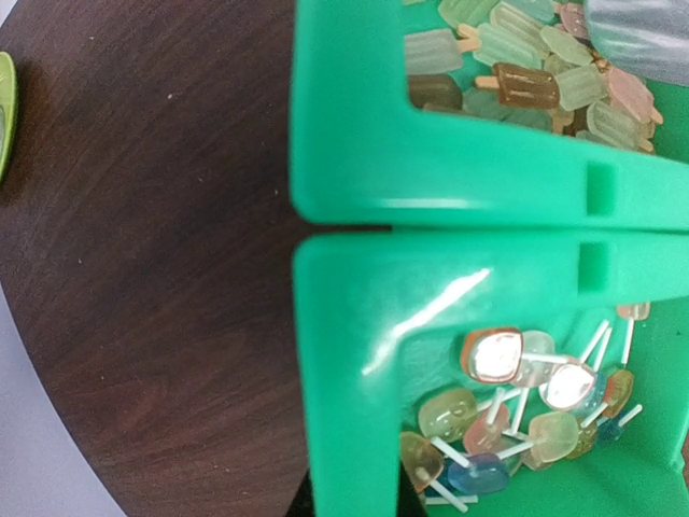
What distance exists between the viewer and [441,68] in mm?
104

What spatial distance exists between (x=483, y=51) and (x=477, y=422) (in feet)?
0.44

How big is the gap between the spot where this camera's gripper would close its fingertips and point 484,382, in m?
0.06

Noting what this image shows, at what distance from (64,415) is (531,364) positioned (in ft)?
1.22

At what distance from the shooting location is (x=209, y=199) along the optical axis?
0.17 meters

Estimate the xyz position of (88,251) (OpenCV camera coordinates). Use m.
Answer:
(-0.179, -0.012, 0.201)

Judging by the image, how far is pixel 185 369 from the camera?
0.20 metres

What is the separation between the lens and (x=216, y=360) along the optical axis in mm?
189

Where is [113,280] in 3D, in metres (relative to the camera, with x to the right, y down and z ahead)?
(-0.155, 0.007, 0.199)

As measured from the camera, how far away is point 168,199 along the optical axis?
0.593ft

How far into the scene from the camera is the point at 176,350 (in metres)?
0.20

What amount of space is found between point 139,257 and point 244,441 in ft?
0.42

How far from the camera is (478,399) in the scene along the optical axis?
0.12m

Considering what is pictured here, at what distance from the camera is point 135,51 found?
17.3 centimetres

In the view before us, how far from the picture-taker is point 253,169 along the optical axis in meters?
0.17

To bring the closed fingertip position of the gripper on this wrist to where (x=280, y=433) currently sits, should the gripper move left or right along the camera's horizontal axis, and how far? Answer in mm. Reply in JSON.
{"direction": "left", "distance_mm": 43}

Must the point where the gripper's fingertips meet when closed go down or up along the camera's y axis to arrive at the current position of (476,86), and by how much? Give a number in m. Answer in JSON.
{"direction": "up", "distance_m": 0.114}

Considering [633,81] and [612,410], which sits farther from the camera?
[612,410]

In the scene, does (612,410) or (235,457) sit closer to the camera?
(612,410)

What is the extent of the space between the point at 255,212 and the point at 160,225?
63mm

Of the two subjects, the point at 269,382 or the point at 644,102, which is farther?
the point at 269,382

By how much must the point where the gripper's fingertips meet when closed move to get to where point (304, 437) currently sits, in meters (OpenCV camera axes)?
(-0.029, 0.041, 0.093)

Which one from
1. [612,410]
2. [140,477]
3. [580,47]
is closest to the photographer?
[580,47]

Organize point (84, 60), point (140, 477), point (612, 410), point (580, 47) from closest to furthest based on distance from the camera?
1. point (580, 47)
2. point (612, 410)
3. point (84, 60)
4. point (140, 477)

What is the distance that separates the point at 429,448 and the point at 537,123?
0.400 feet

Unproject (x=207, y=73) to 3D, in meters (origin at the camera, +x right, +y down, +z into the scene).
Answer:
(-0.079, -0.105, 0.165)

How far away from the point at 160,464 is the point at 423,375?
22.4 centimetres
